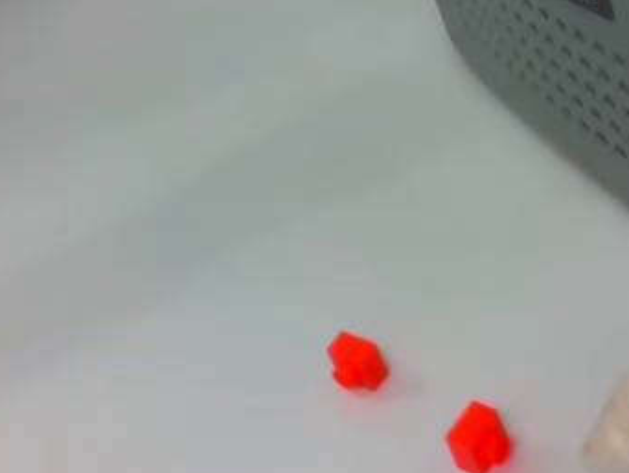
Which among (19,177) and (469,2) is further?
(19,177)

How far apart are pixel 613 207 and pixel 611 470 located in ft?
0.367

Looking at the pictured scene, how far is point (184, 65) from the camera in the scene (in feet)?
1.908

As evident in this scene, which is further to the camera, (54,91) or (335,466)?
(54,91)

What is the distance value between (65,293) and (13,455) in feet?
0.269

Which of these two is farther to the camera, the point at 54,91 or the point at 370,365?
the point at 54,91

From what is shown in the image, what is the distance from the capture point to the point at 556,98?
38.9 cm

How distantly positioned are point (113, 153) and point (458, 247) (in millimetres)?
207

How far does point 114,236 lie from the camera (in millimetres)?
495

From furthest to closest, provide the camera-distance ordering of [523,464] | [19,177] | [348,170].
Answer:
1. [19,177]
2. [348,170]
3. [523,464]

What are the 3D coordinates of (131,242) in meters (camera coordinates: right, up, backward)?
(-0.080, -0.002, -0.487)

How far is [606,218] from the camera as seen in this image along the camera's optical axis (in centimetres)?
39.6

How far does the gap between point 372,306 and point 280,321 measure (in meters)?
0.036

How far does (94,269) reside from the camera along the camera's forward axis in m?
0.482

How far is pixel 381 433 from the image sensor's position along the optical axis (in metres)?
0.365

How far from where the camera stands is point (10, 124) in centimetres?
60.5

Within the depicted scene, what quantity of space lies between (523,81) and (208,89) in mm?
195

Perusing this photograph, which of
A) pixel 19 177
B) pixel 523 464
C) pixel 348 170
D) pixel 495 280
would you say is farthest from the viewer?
pixel 19 177

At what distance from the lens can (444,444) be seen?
0.353 metres

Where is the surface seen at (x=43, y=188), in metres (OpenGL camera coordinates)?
(-0.132, 0.023, -0.544)

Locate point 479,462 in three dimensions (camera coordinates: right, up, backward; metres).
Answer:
(0.049, -0.067, -0.334)

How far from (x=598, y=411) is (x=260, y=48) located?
0.292 metres

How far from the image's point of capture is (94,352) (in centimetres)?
44.4
